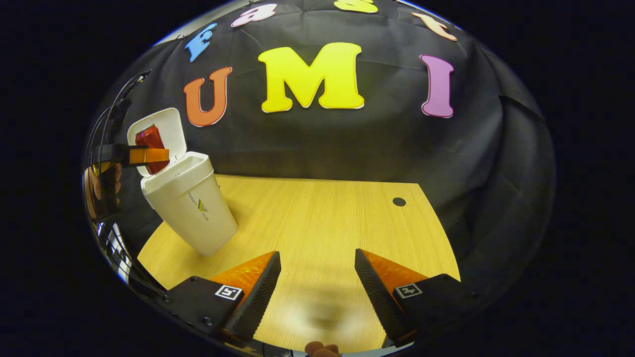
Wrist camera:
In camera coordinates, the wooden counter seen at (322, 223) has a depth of 49 cm.
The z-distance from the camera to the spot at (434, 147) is 49 cm.
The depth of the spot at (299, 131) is 55 cm.
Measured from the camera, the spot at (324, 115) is 50 cm away.
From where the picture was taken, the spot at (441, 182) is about 58 cm away.
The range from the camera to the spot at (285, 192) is 64 cm.
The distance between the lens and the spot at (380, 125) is 49 cm.
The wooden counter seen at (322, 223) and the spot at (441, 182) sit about 59 cm from each other.
